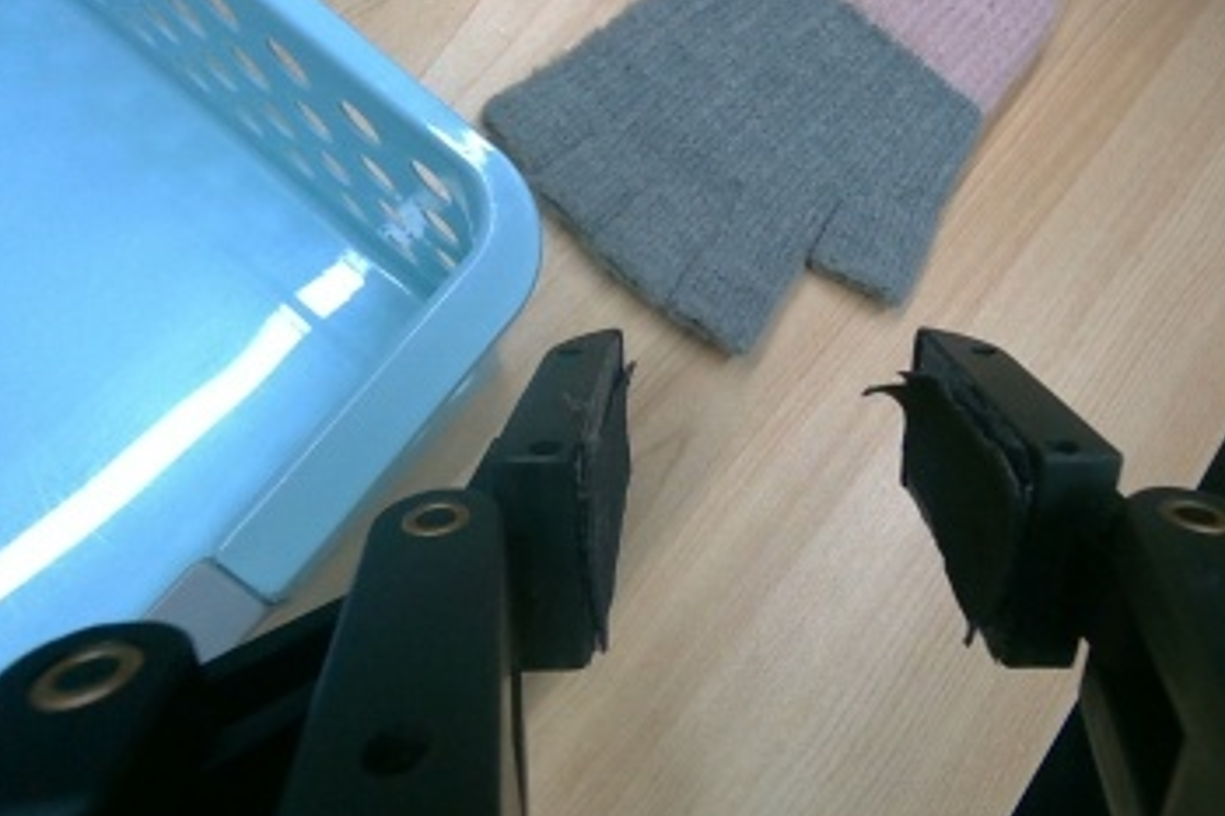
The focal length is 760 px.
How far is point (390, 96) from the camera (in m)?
0.110
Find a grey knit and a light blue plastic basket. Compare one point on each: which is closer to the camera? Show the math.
Grey knit: pixel (740, 138), depth ≈ 21.1 cm
Light blue plastic basket: pixel (257, 222), depth ≈ 18.1 cm
Compare the depths: 18.1 < 21.1
Answer: light blue plastic basket
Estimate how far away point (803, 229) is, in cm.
21.0
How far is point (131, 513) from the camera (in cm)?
16.5
